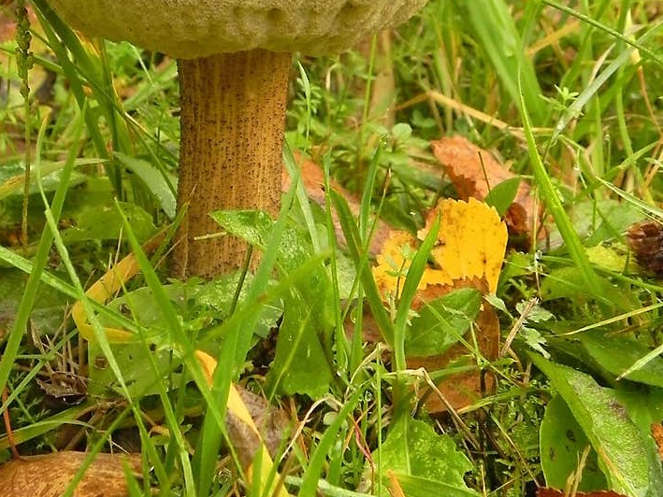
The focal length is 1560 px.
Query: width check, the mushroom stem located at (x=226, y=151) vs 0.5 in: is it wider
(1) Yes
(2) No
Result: (1)
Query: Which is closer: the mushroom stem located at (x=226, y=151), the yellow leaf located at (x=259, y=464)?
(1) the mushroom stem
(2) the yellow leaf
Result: (2)
